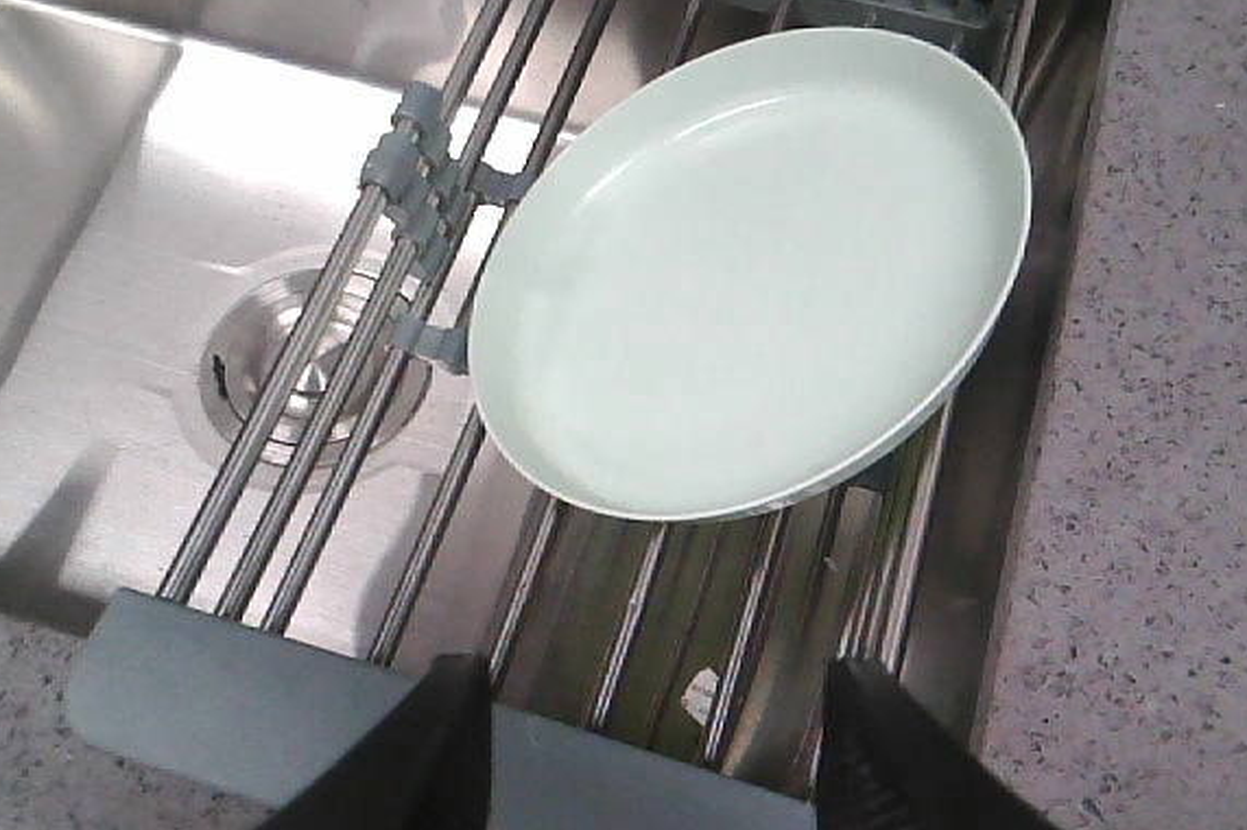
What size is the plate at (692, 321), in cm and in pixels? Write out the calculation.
Real size ≈ 17.9 cm
Edges: (504, 456), (1000, 101)
Apparent size = √((1000 - 504)² + (456 - 101)²) = 610 px
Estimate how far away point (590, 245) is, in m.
0.39
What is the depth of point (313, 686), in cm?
24.7
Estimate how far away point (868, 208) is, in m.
0.35
